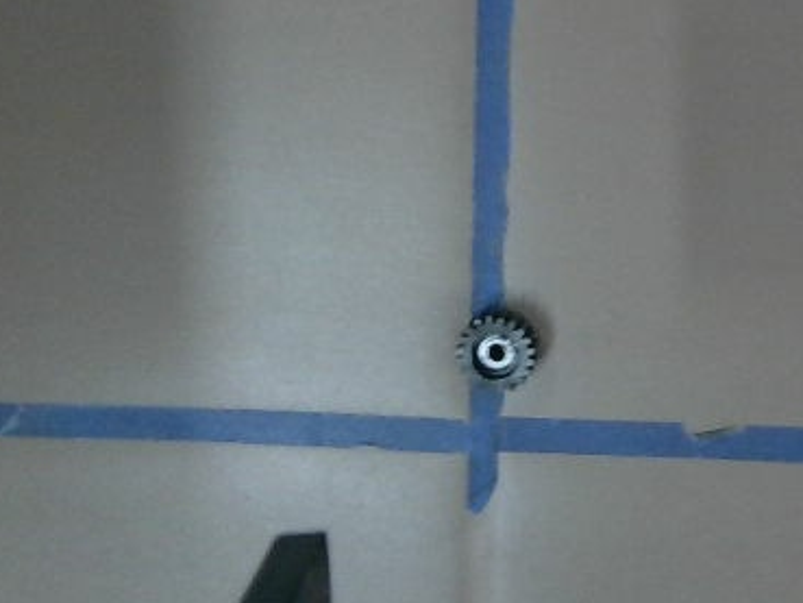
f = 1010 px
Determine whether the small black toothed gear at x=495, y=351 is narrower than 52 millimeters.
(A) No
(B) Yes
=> B
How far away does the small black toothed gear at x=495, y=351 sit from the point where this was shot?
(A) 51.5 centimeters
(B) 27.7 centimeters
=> B
